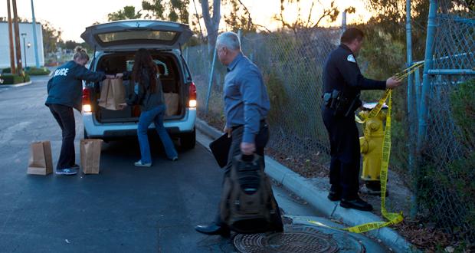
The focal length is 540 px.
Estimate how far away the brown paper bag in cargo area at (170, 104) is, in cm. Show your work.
Endpoints: (170, 92), (172, 115)
True size: about 39.3 cm
Size in pixels = sqrt((172 - 170)^2 + (115 - 92)^2) = 23 px
Distance = focal length * true size / size in pixels = 540 * 39.3 / 23 = 922.7 cm
